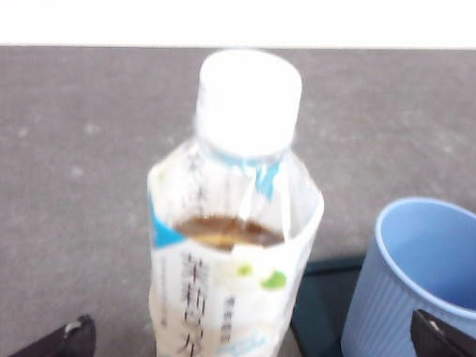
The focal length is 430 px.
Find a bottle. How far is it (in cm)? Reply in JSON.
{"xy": [236, 203], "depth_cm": 13.5}
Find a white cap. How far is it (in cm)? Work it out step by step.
Pixel: (251, 89)
Edges: (241, 157), (254, 51)
Apparent size = √((254 − 241)² + (157 − 51)²) = 107 px
True size ≈ 3.3 cm
Depth = focal length × true size ÷ apparent size = 430 × 3.3 ÷ 107 = 13.3 cm
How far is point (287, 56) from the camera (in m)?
0.66
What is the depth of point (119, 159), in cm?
42.8
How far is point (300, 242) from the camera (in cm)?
14.4
